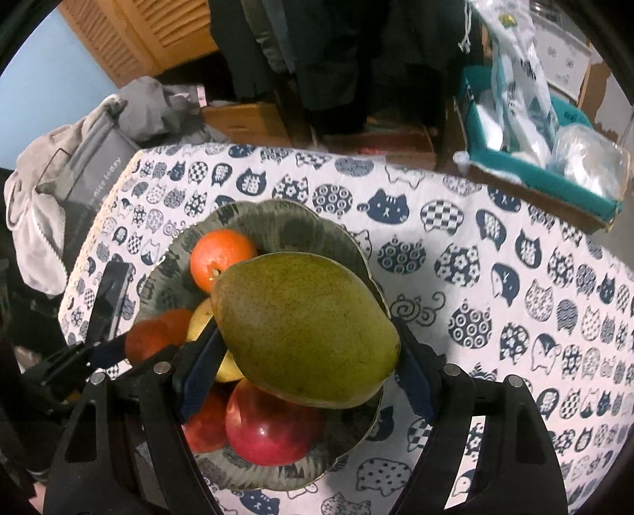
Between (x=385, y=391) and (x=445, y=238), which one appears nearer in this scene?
(x=385, y=391)

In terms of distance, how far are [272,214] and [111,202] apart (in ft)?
1.213

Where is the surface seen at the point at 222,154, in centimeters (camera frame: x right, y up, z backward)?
(-11.0, 13.3, -28.8)

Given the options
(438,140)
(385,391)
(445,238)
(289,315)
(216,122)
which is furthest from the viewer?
(216,122)

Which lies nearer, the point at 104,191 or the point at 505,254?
the point at 505,254

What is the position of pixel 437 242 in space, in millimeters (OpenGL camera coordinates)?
(108, 11, -180)

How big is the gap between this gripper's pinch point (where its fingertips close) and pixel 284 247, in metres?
0.120

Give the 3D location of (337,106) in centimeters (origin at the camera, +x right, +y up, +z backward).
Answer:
(5.5, 26.5, -37.2)

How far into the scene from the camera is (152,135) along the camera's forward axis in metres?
0.545

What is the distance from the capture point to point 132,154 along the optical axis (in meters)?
0.412

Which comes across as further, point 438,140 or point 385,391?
point 438,140

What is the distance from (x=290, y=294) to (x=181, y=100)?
0.783 m

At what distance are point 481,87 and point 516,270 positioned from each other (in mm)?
374

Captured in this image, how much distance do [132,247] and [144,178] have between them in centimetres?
13.2

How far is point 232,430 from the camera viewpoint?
0.413 feet

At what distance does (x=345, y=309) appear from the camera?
84 millimetres

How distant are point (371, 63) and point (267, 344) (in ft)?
1.623

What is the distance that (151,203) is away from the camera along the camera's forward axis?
0.321 m

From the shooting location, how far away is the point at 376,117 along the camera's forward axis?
0.595 meters

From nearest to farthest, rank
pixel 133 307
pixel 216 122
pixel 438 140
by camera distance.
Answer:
pixel 133 307
pixel 438 140
pixel 216 122

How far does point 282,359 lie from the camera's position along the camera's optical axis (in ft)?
0.262

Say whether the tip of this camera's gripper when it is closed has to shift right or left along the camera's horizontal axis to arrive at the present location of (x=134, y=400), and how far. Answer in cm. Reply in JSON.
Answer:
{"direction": "left", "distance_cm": 6.0}

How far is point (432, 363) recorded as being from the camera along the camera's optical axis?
0.075 m

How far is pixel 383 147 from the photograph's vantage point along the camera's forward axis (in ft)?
1.841

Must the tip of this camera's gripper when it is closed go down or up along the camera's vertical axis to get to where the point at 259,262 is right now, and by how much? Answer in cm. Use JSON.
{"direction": "up", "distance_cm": 3.4}

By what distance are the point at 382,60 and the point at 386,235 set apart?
370 millimetres

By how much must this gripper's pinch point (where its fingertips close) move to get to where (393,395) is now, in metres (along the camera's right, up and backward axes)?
(0.061, -0.062, -0.016)
